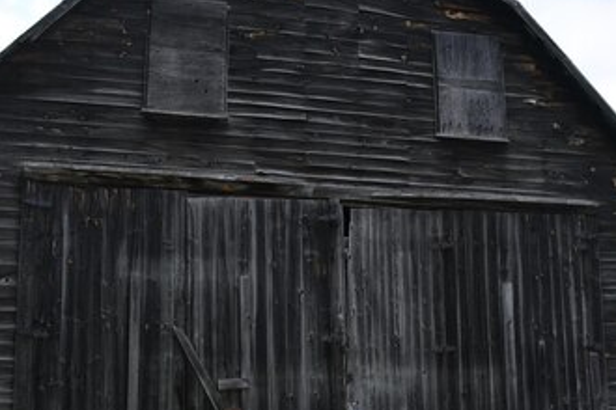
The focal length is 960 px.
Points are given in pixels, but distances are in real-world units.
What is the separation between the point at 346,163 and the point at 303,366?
2845 millimetres

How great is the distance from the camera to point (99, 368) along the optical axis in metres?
11.9

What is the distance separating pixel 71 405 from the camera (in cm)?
1174

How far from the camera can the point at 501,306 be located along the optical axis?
45.9 ft

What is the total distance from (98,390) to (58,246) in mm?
1811

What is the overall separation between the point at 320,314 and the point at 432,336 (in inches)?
67.0

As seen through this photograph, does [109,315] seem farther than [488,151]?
No

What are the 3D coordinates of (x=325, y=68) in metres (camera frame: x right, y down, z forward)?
(0.25, -1.95, 13.58)

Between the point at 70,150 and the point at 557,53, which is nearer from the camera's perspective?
the point at 70,150

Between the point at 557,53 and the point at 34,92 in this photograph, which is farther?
the point at 557,53

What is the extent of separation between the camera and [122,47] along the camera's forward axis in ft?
41.1

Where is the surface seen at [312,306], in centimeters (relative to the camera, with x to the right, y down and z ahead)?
(6, 135, 1295)

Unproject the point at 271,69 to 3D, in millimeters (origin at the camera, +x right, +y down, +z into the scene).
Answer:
(-503, -1871, 13229)

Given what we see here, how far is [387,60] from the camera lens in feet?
45.8

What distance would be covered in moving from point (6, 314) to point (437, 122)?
6531 mm

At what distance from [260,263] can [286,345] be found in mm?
1118

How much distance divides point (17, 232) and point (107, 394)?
2.26m

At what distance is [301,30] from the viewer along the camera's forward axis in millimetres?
13515

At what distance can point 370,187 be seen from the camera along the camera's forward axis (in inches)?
532

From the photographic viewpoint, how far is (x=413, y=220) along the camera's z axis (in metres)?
13.7

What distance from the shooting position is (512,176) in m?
14.4
